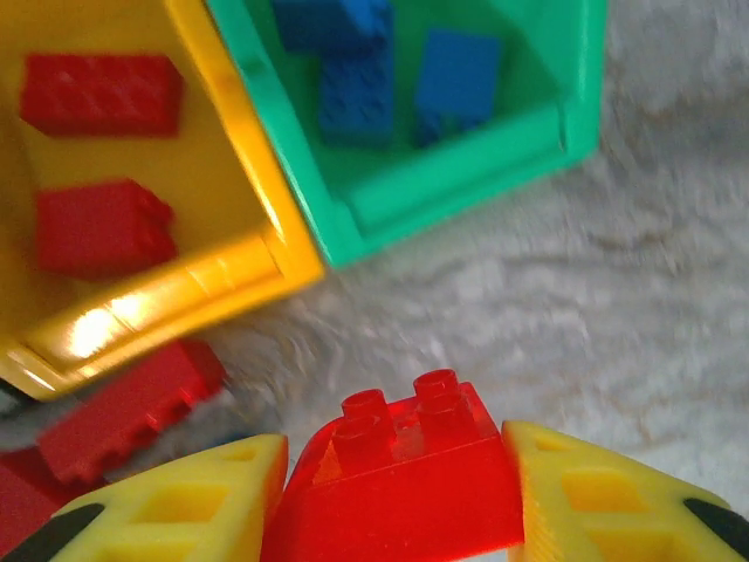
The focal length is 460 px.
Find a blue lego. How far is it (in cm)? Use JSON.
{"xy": [457, 90], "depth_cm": 18.7}
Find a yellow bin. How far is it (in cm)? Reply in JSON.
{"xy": [248, 252], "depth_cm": 16.7}
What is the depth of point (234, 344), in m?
0.206
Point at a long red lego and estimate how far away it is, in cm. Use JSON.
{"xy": [410, 479], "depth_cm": 8.0}
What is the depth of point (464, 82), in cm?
18.7
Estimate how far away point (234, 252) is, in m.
0.166
